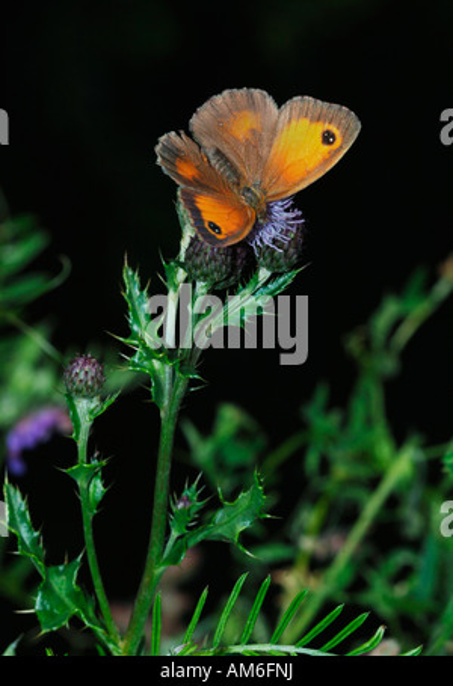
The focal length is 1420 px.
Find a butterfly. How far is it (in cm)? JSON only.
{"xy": [251, 157], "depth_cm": 31.1}
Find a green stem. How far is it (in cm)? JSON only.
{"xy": [157, 511], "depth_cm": 28.9}
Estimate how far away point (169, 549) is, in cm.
29.0
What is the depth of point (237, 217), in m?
0.293
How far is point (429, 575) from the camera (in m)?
0.389
